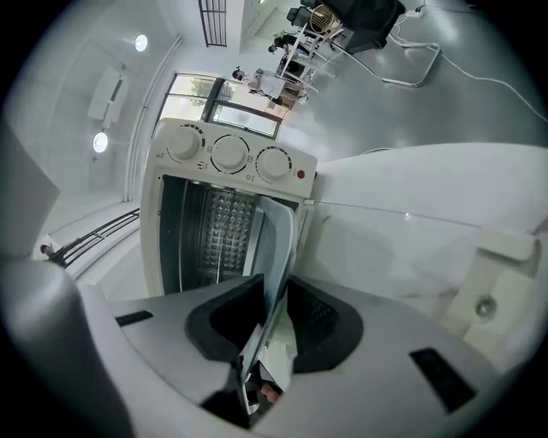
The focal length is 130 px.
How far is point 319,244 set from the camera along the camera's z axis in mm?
191

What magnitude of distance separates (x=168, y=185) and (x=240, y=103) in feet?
15.908

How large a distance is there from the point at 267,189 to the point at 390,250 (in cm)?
16.4

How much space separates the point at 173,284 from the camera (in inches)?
8.00

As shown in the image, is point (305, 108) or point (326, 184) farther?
point (305, 108)

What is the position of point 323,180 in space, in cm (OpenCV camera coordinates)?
(8.0, -6.0, 21.2)

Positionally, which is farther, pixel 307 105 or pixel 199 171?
pixel 307 105

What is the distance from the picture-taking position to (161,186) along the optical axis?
146 millimetres

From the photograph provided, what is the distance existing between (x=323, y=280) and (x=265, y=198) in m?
0.139

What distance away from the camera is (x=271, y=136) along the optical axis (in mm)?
3923

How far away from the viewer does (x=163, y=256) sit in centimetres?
17.3

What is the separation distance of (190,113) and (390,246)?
5.337 metres

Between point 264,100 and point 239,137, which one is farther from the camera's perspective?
point 264,100

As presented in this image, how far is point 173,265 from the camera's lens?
20.3 centimetres

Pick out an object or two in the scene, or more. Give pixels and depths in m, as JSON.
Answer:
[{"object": "red lamp", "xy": [299, 174], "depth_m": 0.192}]

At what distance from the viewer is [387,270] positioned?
90 millimetres

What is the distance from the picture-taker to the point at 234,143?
0.145m

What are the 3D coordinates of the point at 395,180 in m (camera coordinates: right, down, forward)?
(0.114, -0.033, 0.097)
